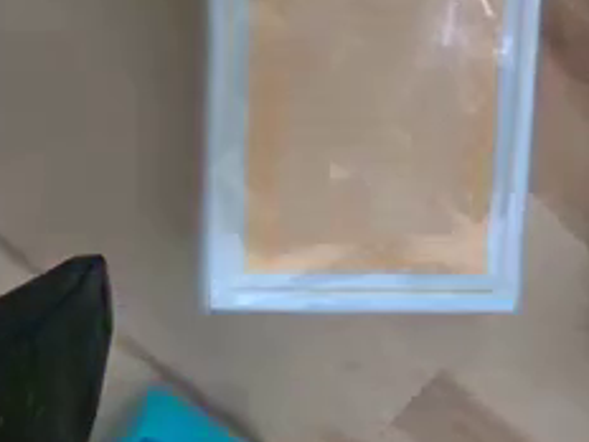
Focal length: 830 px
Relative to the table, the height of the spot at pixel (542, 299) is 0.0 centimetres.
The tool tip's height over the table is 7.9 centimetres.
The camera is 18.2 centimetres above the table.
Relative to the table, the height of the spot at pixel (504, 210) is 1.9 centimetres.
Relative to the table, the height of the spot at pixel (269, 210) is 1.9 centimetres.
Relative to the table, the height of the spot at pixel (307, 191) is 1.9 centimetres.
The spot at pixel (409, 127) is 1.9 centimetres above the table.
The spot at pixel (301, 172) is 1.9 centimetres above the table.
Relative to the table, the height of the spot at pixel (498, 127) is 1.9 centimetres.
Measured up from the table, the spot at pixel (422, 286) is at 1.9 centimetres.
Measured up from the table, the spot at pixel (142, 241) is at 0.0 centimetres.
